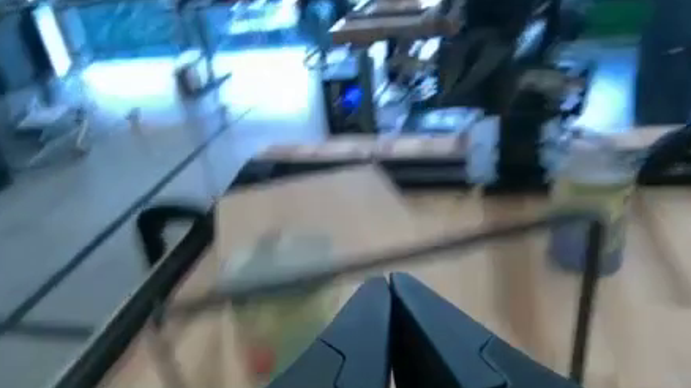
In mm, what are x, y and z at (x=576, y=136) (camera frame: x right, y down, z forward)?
(211, -52, 471)

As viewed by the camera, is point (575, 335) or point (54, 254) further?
point (54, 254)

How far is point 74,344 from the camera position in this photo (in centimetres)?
167.9

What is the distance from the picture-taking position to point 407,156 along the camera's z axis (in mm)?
710

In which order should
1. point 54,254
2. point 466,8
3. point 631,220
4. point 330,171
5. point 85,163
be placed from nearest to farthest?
1. point 466,8
2. point 631,220
3. point 330,171
4. point 54,254
5. point 85,163

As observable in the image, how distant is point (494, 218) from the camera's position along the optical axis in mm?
573

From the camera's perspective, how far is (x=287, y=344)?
280 mm

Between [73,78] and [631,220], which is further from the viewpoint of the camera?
[73,78]

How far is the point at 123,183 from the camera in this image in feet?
9.211

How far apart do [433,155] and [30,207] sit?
268.4 centimetres

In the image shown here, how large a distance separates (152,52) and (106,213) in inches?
80.36

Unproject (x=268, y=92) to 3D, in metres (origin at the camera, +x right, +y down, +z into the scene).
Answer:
(-0.605, -0.801, 4.053)

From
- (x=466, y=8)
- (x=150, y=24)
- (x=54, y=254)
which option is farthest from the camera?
(x=150, y=24)

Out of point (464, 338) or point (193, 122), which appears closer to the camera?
point (464, 338)

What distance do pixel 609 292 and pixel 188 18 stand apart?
13.110ft

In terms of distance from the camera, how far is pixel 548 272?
0.480 metres

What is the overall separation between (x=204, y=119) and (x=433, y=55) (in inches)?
134.07

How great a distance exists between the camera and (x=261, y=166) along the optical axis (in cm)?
73.3

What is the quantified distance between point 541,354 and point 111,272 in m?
1.995

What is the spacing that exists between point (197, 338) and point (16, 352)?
1.621 metres

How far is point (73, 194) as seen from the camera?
2765mm

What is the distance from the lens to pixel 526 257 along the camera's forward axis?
505 millimetres

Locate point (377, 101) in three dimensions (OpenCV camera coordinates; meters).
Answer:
(0.118, -0.338, 1.891)
